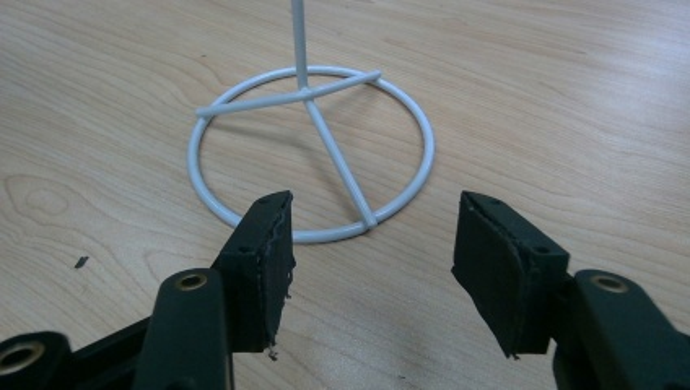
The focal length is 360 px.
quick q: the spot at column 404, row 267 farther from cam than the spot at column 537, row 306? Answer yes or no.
yes
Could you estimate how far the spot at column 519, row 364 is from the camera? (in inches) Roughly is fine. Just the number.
5
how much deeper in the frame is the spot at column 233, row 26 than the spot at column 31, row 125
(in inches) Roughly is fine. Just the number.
3
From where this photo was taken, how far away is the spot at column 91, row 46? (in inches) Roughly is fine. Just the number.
10
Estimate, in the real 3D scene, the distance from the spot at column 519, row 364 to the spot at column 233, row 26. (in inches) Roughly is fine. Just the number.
12
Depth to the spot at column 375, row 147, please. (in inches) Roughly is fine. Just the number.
8
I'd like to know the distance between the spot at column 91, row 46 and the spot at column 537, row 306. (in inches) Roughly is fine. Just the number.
13
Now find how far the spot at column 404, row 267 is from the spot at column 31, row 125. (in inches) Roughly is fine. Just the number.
9
